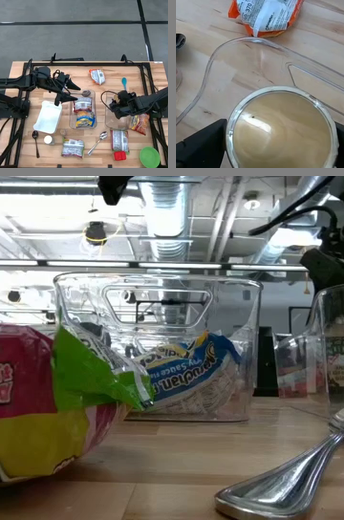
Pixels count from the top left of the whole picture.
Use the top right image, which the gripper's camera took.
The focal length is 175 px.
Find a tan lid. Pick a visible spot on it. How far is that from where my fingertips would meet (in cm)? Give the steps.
Where the fingertips would meet: at (278, 127), depth ≈ 10.9 cm
Tan lid: at (280, 134), depth ≈ 8.3 cm
Forward = object depth − fingertip depth = 8.3 − 10.9 = -2.6 cm
Right of the fingertips ≈ -0.1 cm
Down from the fingertips ≈ -0.1 cm
Distance = √(forward² + right² + down²) = √((-2.6)² + (-0.1)² + (-0.1)²) = 2.6 cm
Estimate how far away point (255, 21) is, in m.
0.243
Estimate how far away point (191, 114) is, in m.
0.218
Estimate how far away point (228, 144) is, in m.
0.083
